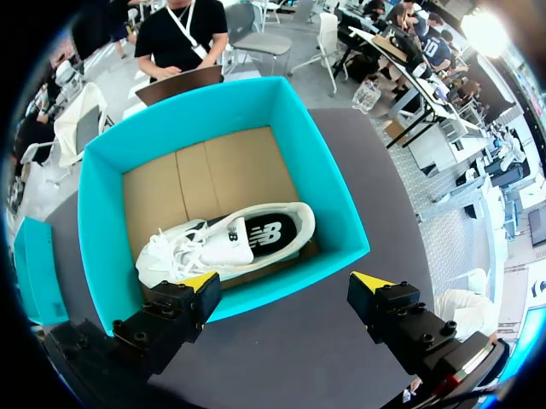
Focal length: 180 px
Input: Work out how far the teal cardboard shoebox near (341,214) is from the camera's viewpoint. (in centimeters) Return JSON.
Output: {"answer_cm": 22.7}
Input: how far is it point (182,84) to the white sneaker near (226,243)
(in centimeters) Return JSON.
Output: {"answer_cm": 59.2}
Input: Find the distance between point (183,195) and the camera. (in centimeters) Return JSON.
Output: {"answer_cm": 29.3}
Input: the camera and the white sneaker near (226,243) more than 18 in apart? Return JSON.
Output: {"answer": false}
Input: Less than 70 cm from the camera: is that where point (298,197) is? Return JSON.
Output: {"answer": true}
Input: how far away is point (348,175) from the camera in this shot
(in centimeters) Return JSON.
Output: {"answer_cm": 38.8}
